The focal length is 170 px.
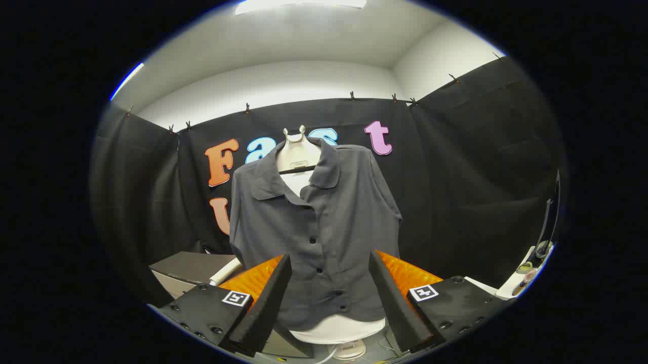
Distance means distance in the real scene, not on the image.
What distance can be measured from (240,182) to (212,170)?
841 mm

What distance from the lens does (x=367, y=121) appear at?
1.133 metres

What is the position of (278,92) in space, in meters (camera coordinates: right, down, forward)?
(-0.543, -1.210, 1.461)

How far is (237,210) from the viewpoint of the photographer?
40.1 centimetres

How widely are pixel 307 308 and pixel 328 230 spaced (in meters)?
0.280

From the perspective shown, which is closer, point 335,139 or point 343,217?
point 343,217

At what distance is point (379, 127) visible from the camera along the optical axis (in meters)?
1.129

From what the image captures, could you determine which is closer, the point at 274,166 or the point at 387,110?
the point at 274,166

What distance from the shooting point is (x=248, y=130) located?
3.489 ft

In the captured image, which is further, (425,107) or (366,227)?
(425,107)

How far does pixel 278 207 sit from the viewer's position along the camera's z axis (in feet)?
1.340

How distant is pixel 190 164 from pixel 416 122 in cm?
193.3

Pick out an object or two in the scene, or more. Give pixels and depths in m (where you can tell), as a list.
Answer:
- dark grey button-front blouse [324,222]: 0.407 m
- cream-white mannequin form [297,151]: 0.457 m
- ceiling [304,40]

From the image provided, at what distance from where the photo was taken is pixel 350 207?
16.36 inches

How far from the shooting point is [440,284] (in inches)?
2.56

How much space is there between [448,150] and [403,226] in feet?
2.368

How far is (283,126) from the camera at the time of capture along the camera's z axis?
42.78 inches

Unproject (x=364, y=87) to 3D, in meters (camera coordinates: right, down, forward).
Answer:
(0.449, -1.456, 1.680)
